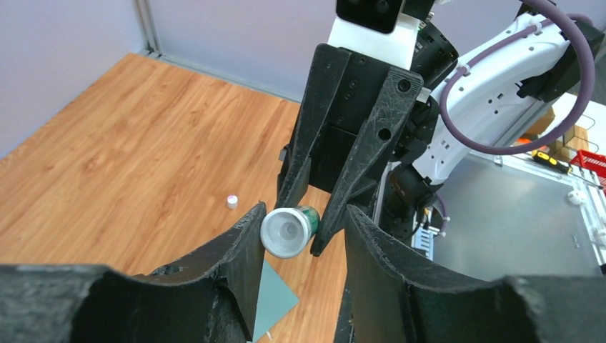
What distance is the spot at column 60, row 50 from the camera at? approx. 650 mm
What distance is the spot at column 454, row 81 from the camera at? approx. 343 mm
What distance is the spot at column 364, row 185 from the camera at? approx. 197 mm
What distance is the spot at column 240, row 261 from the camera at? approx. 88 mm
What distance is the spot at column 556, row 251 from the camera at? approx. 679 mm
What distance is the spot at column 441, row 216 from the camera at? approx. 674 mm
